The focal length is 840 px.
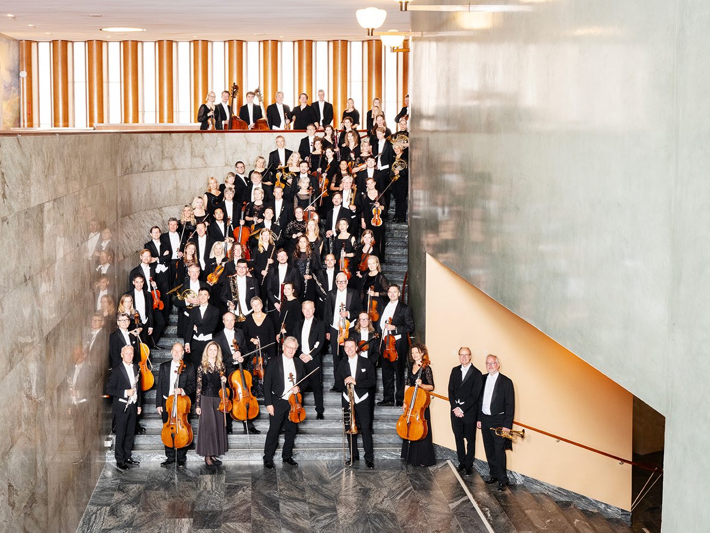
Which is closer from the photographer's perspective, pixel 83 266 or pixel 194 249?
pixel 83 266

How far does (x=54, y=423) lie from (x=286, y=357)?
8.64ft

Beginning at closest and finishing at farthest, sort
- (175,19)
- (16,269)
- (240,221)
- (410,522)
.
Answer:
(16,269) < (410,522) < (240,221) < (175,19)

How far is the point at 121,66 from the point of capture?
18275 mm

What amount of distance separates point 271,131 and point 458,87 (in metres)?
6.79

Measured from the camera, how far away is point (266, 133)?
44.9 ft

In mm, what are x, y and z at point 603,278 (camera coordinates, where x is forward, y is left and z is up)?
(3914, -1159, -58)

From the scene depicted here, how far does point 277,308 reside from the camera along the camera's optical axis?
9546 mm

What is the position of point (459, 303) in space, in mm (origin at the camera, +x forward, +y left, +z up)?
(9103, -1131, -402)

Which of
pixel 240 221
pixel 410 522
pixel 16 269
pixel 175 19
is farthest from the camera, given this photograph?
pixel 175 19

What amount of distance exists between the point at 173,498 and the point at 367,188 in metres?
4.98

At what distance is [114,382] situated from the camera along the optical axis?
28.4 ft

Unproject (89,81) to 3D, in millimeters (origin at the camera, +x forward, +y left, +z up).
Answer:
(18196, 5763, 4007)

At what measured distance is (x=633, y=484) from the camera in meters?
9.29

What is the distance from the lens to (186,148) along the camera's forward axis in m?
13.1

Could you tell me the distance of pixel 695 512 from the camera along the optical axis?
10.3ft

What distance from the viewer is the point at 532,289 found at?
199 inches

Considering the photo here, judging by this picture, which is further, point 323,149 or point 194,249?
point 323,149

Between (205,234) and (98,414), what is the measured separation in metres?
2.87

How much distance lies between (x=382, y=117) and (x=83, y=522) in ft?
24.9

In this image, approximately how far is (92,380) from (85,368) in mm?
339

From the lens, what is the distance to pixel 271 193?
11725 millimetres

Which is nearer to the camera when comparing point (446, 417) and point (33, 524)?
point (33, 524)
